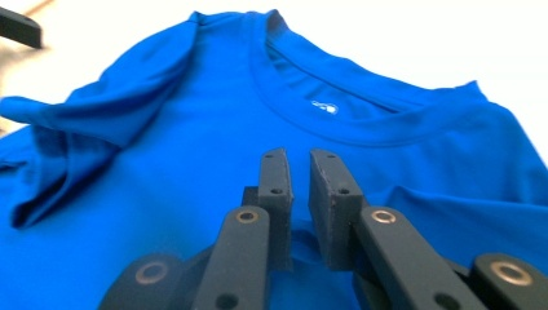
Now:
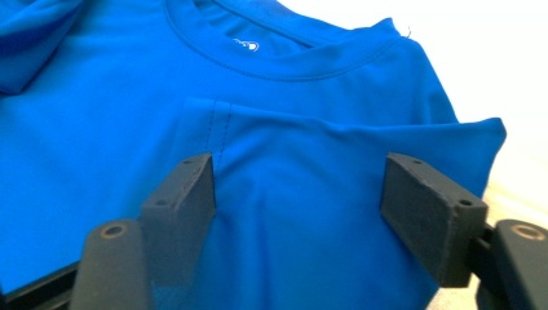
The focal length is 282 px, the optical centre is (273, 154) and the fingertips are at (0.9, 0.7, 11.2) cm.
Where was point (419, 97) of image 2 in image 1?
[513, 169]
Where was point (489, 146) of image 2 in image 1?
out of view
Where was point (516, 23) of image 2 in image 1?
out of view
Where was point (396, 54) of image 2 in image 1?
[483, 122]
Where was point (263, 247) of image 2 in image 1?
out of view
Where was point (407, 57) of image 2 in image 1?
[497, 125]
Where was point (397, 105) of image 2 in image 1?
[486, 177]
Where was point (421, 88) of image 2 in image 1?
[516, 160]
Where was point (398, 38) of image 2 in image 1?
[485, 103]
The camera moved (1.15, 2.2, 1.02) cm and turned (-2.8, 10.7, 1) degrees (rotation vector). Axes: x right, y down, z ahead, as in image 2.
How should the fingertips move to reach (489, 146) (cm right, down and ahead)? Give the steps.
Match in image 1: out of view, so can't triangulate
Depth ≈ 9.2 cm
Right of the camera = (x - centre x) * depth / focal length = (489 - 273) * 9.2 / 282 = 7.0 cm
Down from the camera = (y - centre y) * depth / focal length = (146 - 154) * 9.2 / 282 = -0.3 cm
From the fingertips = (right, down, depth) - fingertips = (7.0, -0.3, 9.2) - (0.9, 0.7, 11.2) = (6.1, -1.0, -2.0) cm
Between the fingers? no
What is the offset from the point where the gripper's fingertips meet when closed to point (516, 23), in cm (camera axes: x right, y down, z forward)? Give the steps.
Match in image 1: out of view, so can't triangulate
Depth ≈ 15.5 cm
Right of the camera = (x - centre x) * depth / focal length = (516 - 273) * 15.5 / 282 = 13.4 cm
Down from the camera = (y - centre y) * depth / focal length = (23 - 154) * 15.5 / 282 = -7.2 cm
From the fingertips = (right, down, depth) - fingertips = (13.4, -7.2, 15.5) - (0.9, 0.7, 11.2) = (12.5, -7.9, 4.3) cm
Between the fingers? no
